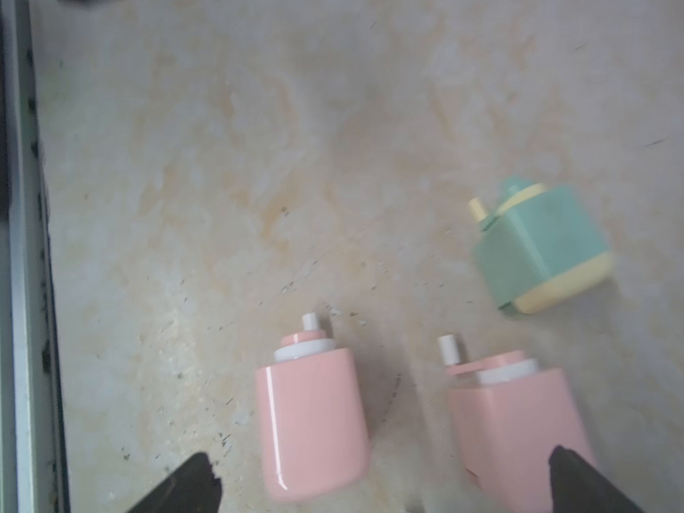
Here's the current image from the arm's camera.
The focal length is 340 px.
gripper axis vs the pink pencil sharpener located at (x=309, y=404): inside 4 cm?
No
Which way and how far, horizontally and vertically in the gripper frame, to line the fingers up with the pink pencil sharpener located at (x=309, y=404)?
Left by 0.040 m / down by 0.051 m
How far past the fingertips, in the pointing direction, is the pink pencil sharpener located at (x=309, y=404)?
Approx. 0.065 m
